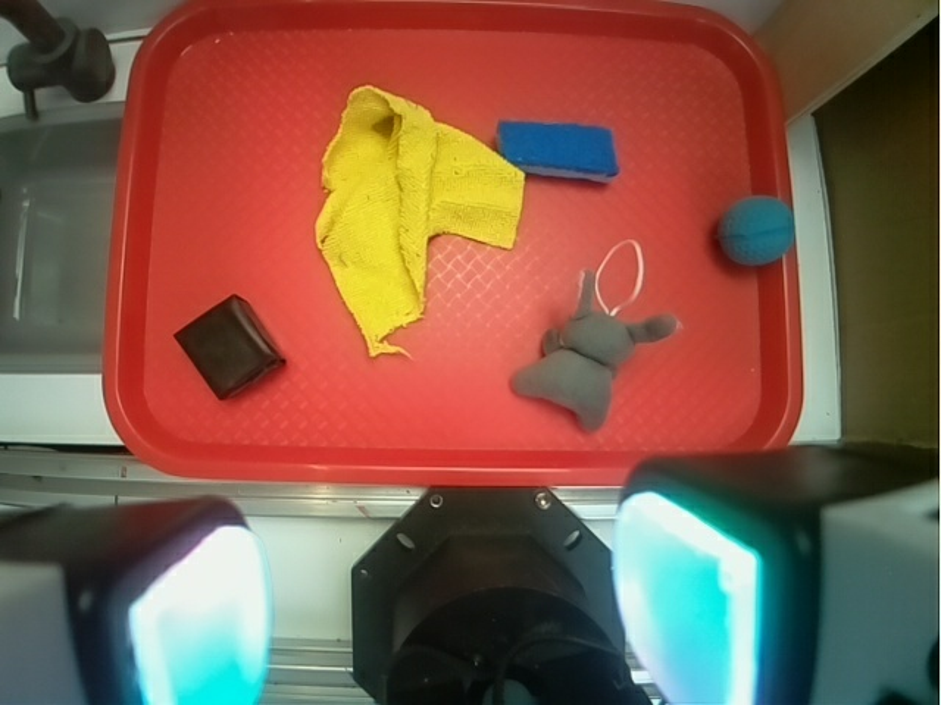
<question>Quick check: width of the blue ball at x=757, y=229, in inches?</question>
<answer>That'd be about 1.7 in.</answer>
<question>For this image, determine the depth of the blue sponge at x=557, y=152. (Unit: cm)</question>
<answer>About 27.6 cm from the camera.</answer>
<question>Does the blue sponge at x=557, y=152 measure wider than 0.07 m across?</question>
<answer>no</answer>
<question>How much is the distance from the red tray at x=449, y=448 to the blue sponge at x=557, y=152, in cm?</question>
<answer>The distance is about 18.4 cm.</answer>
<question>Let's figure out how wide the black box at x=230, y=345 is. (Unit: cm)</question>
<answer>Maybe 4.2 cm.</answer>
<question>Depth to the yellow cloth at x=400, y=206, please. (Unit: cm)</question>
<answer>Roughly 27.6 cm from the viewpoint.</answer>
